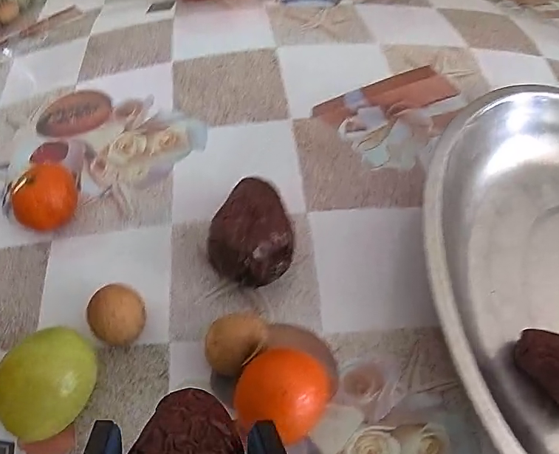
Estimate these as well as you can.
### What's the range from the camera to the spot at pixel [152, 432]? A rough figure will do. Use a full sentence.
The spot at pixel [152, 432] appears at a camera distance of 0.10 meters.

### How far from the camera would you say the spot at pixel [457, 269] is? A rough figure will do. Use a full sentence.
The camera is separated from the spot at pixel [457, 269] by 0.19 meters.

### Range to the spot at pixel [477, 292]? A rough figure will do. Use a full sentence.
The camera sees the spot at pixel [477, 292] at a depth of 0.20 meters.

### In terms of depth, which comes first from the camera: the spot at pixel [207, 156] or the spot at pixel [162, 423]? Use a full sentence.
Of the spot at pixel [207, 156] and the spot at pixel [162, 423], the lower depth value goes to the spot at pixel [162, 423].

